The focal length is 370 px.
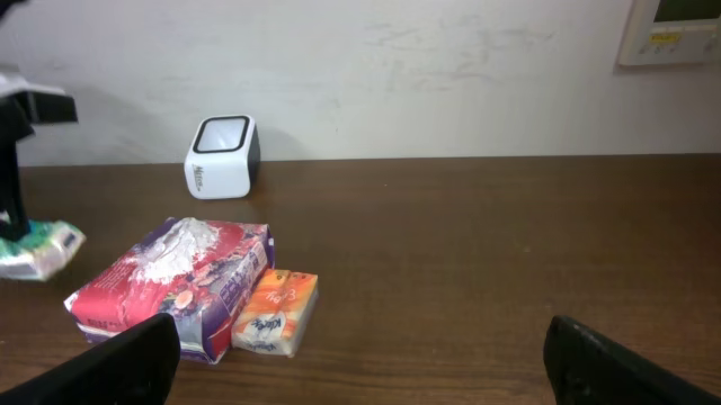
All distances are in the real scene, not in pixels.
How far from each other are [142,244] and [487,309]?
315mm

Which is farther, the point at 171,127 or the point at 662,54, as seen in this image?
the point at 171,127

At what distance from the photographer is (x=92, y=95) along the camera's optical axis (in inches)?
24.20

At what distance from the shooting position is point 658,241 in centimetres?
39.4

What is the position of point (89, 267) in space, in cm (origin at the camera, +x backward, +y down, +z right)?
(-40.3, 7.4, -29.8)

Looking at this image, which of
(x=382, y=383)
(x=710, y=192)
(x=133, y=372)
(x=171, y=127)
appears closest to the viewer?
(x=133, y=372)

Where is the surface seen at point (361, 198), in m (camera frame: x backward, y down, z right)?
(-0.509, -0.004, 0.005)

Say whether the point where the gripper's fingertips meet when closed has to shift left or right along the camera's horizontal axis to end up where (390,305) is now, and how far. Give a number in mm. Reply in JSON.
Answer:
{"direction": "right", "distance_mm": 30}

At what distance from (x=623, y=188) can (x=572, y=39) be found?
224mm

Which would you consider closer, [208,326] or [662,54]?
[208,326]

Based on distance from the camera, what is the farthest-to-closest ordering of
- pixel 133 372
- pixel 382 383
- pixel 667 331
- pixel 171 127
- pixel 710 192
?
pixel 171 127 > pixel 710 192 > pixel 667 331 > pixel 382 383 > pixel 133 372

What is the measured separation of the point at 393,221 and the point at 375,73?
0.819 ft

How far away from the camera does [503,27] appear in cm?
52.2

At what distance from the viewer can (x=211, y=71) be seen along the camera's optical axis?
583 mm

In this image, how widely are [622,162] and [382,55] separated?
41.2 centimetres

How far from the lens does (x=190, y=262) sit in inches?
11.89

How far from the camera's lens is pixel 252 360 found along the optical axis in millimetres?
287

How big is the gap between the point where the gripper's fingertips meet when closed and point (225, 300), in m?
0.217

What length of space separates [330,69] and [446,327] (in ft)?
1.390

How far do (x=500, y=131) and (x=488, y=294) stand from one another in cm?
34.7

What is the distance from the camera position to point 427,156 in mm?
626

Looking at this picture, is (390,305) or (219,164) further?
(219,164)

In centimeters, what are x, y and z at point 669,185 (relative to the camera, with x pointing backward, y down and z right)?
(-50.3, -2.2, 43.5)

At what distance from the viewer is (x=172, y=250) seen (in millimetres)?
312

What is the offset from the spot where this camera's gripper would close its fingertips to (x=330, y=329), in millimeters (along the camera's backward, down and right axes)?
(-216, 74, -22)

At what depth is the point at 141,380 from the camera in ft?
0.266

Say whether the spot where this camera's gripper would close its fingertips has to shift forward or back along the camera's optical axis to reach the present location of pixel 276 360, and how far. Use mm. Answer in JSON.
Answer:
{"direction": "forward", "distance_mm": 192}
